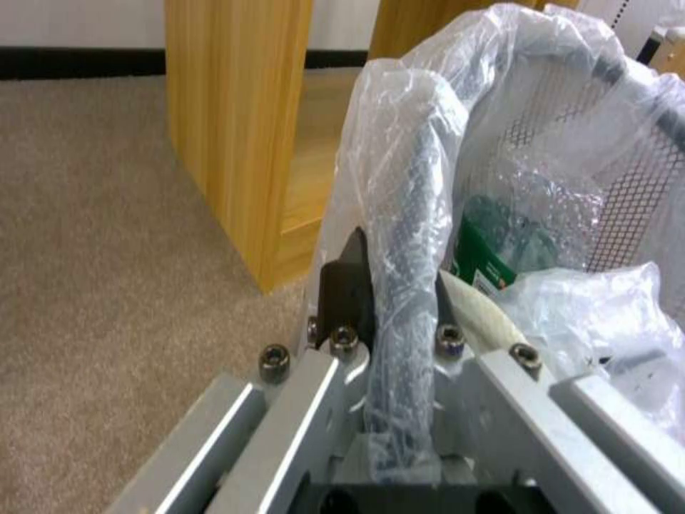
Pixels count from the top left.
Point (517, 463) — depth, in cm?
7.4 cm
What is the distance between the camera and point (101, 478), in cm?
35.3 cm
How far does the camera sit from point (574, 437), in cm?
6.6 cm
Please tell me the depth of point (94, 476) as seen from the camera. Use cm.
35.2 cm
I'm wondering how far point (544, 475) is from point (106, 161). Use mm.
772 mm
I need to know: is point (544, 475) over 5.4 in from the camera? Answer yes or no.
no
